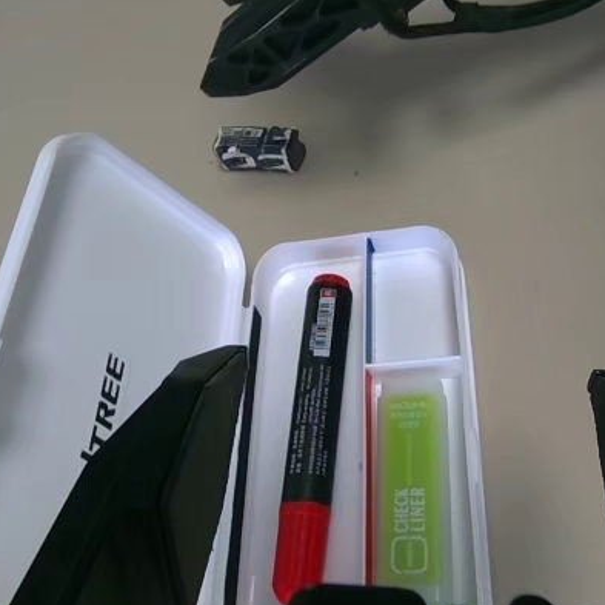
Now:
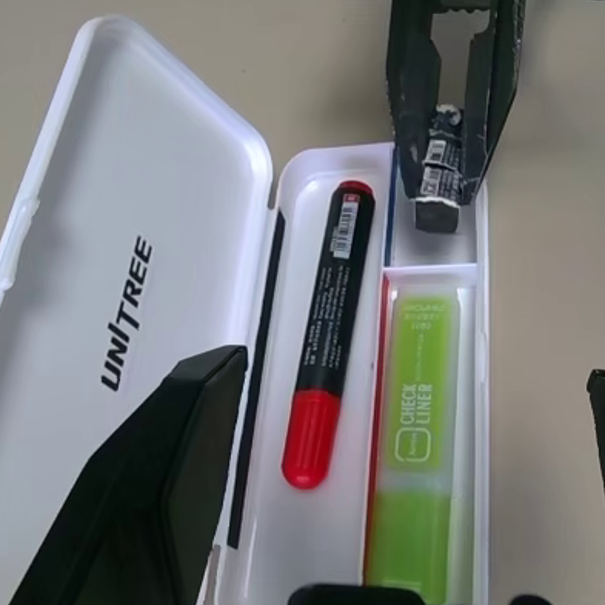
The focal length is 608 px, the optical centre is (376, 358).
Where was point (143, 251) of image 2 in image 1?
[116, 369]
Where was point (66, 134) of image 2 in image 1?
[30, 259]
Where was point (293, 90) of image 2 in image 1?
[262, 180]
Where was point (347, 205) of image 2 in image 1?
[324, 300]
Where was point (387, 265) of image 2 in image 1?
[369, 362]
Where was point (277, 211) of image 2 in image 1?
[253, 308]
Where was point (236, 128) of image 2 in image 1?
[207, 228]
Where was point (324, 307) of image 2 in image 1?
[307, 410]
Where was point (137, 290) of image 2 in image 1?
[111, 411]
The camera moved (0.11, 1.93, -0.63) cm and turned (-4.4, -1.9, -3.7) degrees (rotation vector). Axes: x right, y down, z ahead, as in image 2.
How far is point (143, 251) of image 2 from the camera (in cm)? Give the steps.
In image 1: (116, 369)
Lens distortion: small
Without the rotation = (116, 369) rotated by (4.4, 1.9, 3.7) degrees = (140, 306)
Disparity in y = 306 - 251 = 55 px
Pixels from centre = 306 - 358 = -52 px
Depth = (focal length * move down - pixels from centre * move ahead) / disparity = (608 * 1.93 - (-52) * (-0.63)) / 55 = (1173.44 - 32.76) / 55 = 1140.68 / 55 = 20.7 cm
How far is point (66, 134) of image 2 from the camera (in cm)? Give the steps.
In image 1: (30, 259)
Lens distortion: small
Without the rotation = (30, 259) rotated by (4.4, 1.9, 3.7) degrees = (59, 191)
Disparity in y = 191 - 134 = 57 px
Pixels from centre = 191 - 358 = -167 px
Depth = (focal length * move down - pixels from centre * move ahead) / disparity = (608 * 1.93 - (-167) * (-0.63)) / 57 = (1173.44 - 105.21) / 57 = 1068.23 / 57 = 18.7 cm
